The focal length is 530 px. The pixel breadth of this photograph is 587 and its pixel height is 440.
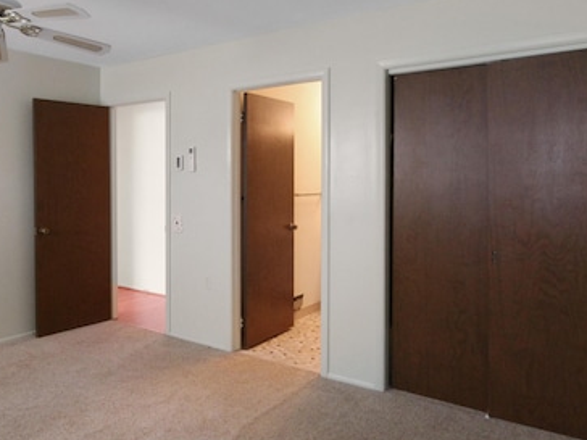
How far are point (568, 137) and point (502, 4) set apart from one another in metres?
0.83

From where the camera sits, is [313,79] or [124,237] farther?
[124,237]

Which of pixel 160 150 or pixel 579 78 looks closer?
pixel 579 78

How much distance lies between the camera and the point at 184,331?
179 inches

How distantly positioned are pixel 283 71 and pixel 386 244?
1463 mm

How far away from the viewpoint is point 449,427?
3.03 metres

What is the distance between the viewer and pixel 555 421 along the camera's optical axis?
301 centimetres

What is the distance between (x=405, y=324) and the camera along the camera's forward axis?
3.51m

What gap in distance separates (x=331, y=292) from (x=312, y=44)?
5.71ft

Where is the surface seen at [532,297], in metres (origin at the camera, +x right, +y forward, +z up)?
(1.30, 3.05, -0.43)

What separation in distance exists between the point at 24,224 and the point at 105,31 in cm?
185

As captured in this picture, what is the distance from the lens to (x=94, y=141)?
487cm

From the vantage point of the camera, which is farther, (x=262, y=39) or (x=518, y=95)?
(x=262, y=39)

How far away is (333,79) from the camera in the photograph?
12.0 feet

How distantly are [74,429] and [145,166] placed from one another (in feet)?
14.2

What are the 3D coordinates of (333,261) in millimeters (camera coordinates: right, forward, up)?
(260, 3693, -293)

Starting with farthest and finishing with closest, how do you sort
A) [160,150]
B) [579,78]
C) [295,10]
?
[160,150] → [295,10] → [579,78]

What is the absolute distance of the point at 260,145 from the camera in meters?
4.41

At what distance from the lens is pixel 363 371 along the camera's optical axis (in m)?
3.62

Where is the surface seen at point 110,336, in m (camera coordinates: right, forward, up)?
(-1.66, 4.56, -1.05)

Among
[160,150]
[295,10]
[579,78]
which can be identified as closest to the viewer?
[579,78]

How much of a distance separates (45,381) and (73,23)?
99.0 inches

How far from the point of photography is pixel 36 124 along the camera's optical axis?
436cm
